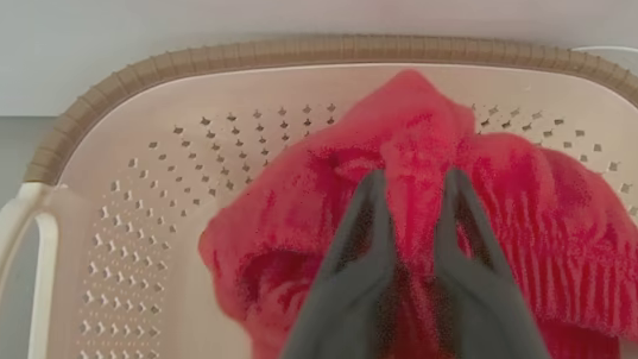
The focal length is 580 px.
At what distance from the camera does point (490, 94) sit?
0.930 feet

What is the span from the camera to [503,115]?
29.3cm

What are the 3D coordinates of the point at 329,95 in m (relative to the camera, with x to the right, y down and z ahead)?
(0.005, -0.041, 0.288)

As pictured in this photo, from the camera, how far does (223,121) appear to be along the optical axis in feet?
0.93

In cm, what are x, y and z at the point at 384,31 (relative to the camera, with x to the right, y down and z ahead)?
(3.0, -6.9, 26.7)

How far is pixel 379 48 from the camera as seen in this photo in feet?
0.87

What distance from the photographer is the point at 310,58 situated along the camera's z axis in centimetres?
26.7

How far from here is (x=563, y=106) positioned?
10.69 inches

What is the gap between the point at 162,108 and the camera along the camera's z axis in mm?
271

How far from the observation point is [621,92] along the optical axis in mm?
246

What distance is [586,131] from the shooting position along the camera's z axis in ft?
0.89
